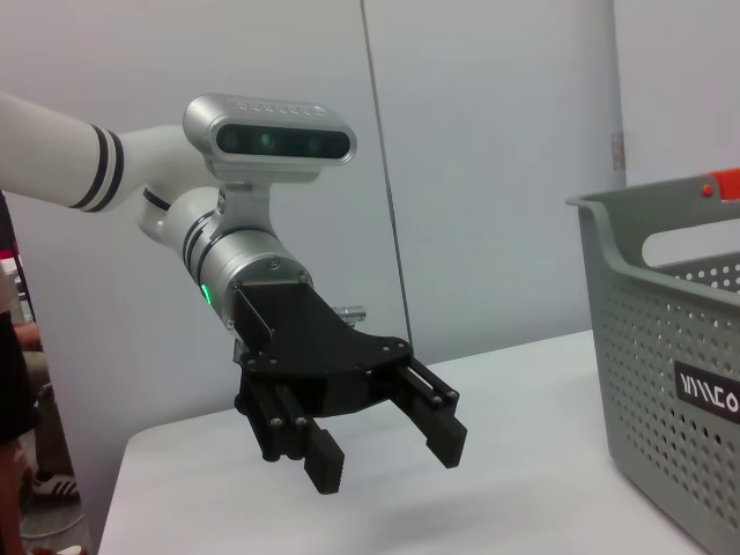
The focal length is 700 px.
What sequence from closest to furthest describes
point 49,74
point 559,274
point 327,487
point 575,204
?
point 327,487
point 575,204
point 49,74
point 559,274

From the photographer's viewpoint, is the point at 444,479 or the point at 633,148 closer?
the point at 444,479

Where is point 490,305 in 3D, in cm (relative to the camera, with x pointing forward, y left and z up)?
(87.0, -14.1, -3.2)

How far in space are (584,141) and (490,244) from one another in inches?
6.57

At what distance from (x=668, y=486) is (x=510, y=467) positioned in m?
0.138

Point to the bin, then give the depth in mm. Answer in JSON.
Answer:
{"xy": [671, 335], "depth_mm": 386}

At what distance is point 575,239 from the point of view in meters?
0.875

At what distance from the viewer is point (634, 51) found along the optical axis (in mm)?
780

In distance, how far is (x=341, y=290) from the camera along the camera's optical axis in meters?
0.826

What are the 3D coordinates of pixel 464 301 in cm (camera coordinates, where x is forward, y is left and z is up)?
(86.2, -10.7, -2.6)

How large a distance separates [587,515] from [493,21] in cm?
56.7

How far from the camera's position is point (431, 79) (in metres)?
0.807

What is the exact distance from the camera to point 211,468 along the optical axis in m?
0.619

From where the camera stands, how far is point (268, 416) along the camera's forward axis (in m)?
0.343

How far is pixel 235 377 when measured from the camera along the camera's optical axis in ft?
2.586

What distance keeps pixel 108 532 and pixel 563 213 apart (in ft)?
2.002

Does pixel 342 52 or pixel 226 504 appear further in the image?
pixel 342 52

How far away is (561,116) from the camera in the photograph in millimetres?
841
